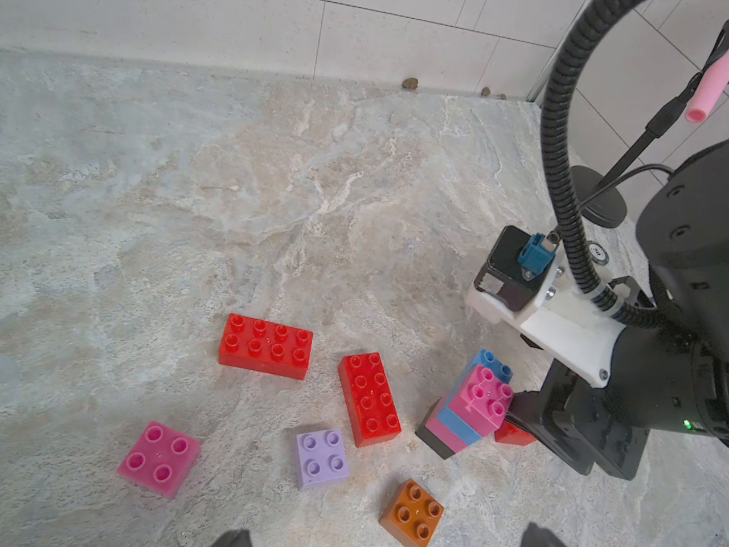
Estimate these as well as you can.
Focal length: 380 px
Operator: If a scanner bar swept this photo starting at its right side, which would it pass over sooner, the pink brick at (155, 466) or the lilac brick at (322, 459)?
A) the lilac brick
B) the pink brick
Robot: A
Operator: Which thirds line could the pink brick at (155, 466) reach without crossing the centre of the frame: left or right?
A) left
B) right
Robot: A
